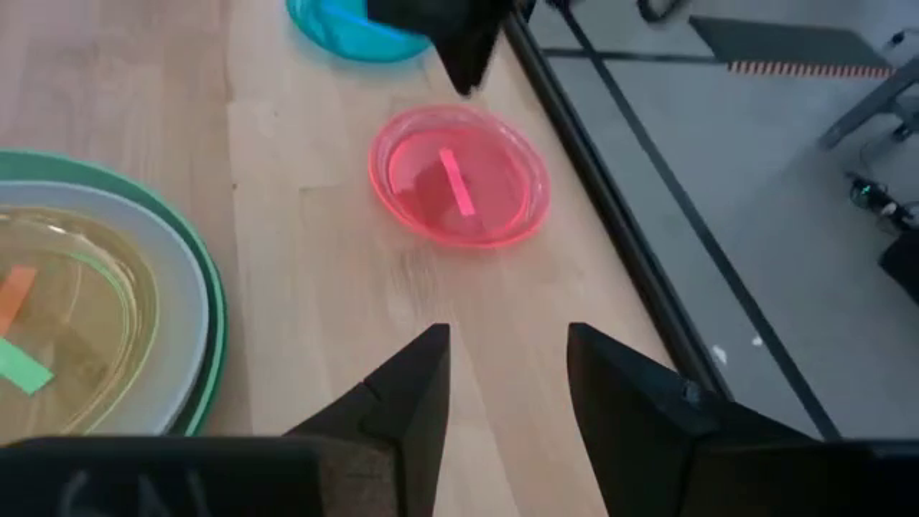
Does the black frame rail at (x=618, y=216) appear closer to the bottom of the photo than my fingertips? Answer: no
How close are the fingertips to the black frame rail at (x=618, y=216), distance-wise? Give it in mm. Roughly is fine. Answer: 327 mm
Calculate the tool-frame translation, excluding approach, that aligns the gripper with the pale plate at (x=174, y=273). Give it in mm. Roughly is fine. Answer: 169 mm left and 41 mm down
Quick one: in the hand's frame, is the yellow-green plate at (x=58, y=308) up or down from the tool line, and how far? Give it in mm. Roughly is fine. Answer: 54 mm down
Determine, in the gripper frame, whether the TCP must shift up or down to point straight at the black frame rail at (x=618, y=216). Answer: down
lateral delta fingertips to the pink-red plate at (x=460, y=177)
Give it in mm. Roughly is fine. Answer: 12 mm left
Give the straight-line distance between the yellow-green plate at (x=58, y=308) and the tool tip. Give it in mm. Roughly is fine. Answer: 264 mm
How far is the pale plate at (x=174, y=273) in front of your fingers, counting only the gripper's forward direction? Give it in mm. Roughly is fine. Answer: 140 mm
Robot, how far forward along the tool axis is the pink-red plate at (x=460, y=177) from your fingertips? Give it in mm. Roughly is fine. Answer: 309 mm
